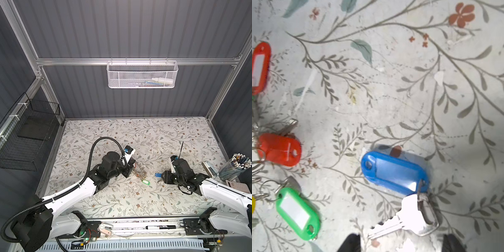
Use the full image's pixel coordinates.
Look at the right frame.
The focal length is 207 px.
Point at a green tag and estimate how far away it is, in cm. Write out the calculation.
Position in the image: (297, 215)
Opposite edges: (278, 191), (318, 235)
Span in pixels = sqrt((318 - 278)^2 + (235 - 191)^2) = 59 px
Actual span: about 5.0 cm
Depth = focal length * actual span / span in pixels = 207 * 5.0 / 59 = 17.5 cm
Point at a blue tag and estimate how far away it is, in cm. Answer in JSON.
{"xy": [393, 176], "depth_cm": 13.5}
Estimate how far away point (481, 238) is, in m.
0.119
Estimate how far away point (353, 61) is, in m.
0.161
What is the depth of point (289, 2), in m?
0.191
